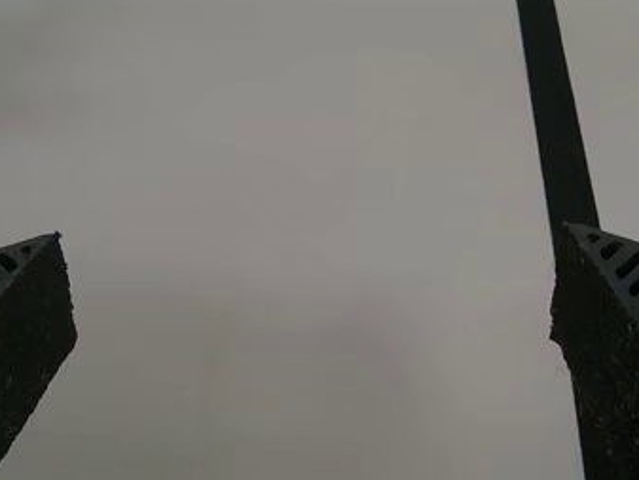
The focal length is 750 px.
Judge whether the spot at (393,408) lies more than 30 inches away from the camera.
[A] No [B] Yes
A
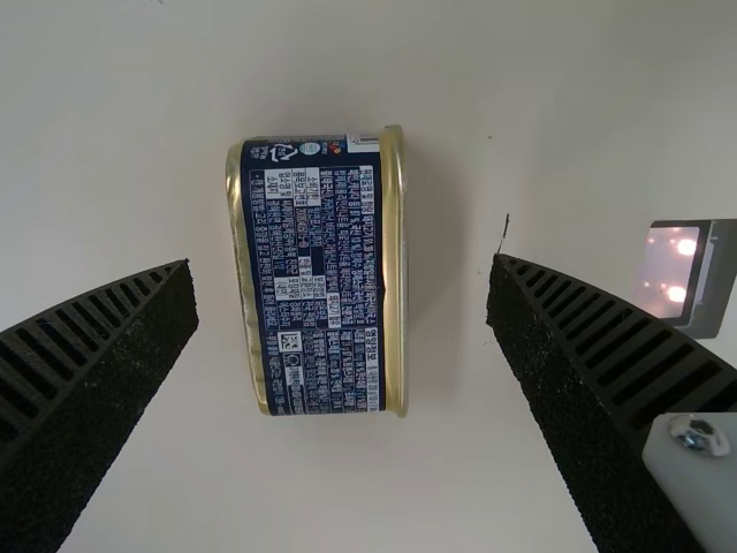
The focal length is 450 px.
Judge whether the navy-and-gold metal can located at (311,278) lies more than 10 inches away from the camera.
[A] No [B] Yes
A
